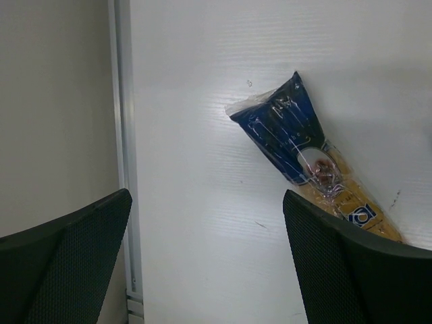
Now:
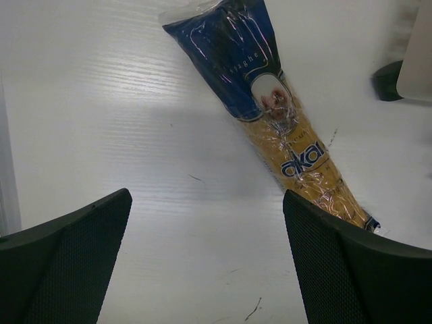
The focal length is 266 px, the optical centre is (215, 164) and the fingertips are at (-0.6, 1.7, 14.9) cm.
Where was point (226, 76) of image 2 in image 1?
[277, 150]
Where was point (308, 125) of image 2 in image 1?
[357, 189]
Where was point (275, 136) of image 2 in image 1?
[322, 198]
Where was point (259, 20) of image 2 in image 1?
[302, 107]
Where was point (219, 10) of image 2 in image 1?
[268, 102]
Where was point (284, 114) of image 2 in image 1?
[329, 180]
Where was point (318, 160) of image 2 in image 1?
[370, 222]
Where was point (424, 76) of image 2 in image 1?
out of view
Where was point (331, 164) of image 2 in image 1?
[387, 226]
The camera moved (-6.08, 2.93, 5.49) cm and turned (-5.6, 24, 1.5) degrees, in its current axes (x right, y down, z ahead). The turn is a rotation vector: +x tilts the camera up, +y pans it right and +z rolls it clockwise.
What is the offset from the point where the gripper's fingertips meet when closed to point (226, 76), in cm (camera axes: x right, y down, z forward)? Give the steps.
Match in image 1: (277, 150)
Lens distortion: small
Corrected for the turn = (277, 150) rotated by (5.6, -24, -1.5) degrees = (163, 123)
Disparity in x = 163 - 226 = -63 px
Pixels from centre = 163 - 215 = -52 px
Depth = (focal length * move right - pixels from centre * move ahead) / disparity = (266 * (-6.08) - (-52) * 5.49) / (-63) = (-1617.28 - (-285.48)) / (-63) = -1331.8 / (-63) = 21.1 cm
Right of the camera = (x - centre x) * depth / focal length = (226 - 215) * 21.1 / 266 = 0.9 cm
Down from the camera = (y - centre y) * depth / focal length = (76 - 164) * 21.1 / 266 = -7.0 cm
Offset = (right, down, depth) - fingertips = (0.9, -7.0, 21.1) - (-0.6, 1.7, 14.9) = (1.5, -8.7, 6.2) cm
Between the fingers? no
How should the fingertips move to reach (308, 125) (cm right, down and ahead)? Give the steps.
Match in image 1: (357, 189)
Lens distortion: small
Corrected for the turn = (357, 189) rotated by (5.6, -24, -1.5) degrees = (234, 159)
Disparity in x = 234 - 308 = -74 px
Pixels from centre = 234 - 215 = 19 px
Depth = (focal length * move right - pixels from centre * move ahead) / disparity = (266 * (-6.08) - 19 * 5.49) / (-74) = (-1617.28 - 104.31) / (-74) = -1721.59 / (-74) = 23.3 cm
Right of the camera = (x - centre x) * depth / focal length = (308 - 215) * 23.3 / 266 = 8.1 cm
Down from the camera = (y - centre y) * depth / focal length = (125 - 164) * 23.3 / 266 = -3.4 cm
Offset = (right, down, depth) - fingertips = (8.1, -3.4, 23.3) - (-0.6, 1.7, 14.9) = (8.7, -5.1, 8.4) cm
Between the fingers? no
